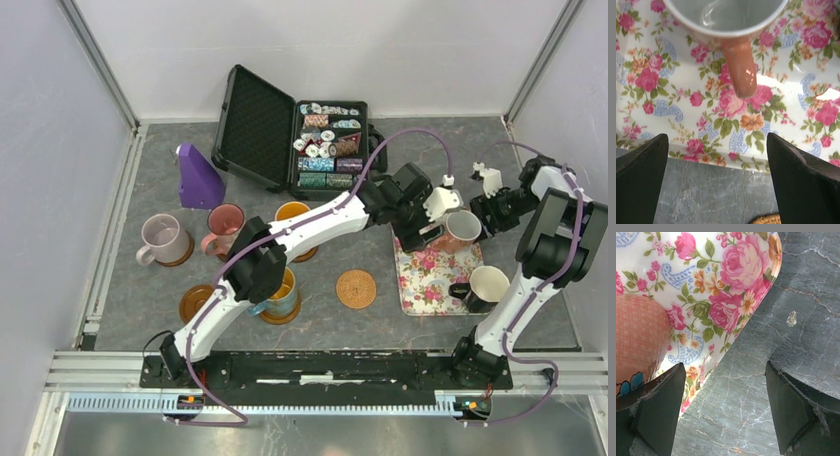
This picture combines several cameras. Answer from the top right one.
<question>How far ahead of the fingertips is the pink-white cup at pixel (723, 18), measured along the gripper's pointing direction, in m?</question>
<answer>about 0.133 meters</answer>
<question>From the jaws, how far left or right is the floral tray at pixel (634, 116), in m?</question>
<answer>left by 0.092 meters</answer>
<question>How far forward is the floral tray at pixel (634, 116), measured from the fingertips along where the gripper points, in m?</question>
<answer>about 0.059 meters</answer>
